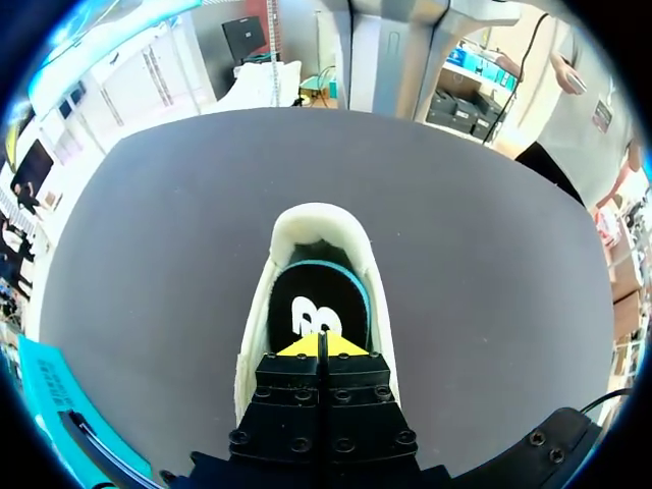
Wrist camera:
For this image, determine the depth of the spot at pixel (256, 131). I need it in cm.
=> 32.1 centimetres
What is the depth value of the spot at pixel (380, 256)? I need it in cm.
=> 21.4 centimetres
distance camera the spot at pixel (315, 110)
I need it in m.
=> 0.346 metres
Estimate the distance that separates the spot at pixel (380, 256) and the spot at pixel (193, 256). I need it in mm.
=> 210 millimetres
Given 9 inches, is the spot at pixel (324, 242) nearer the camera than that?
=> Yes
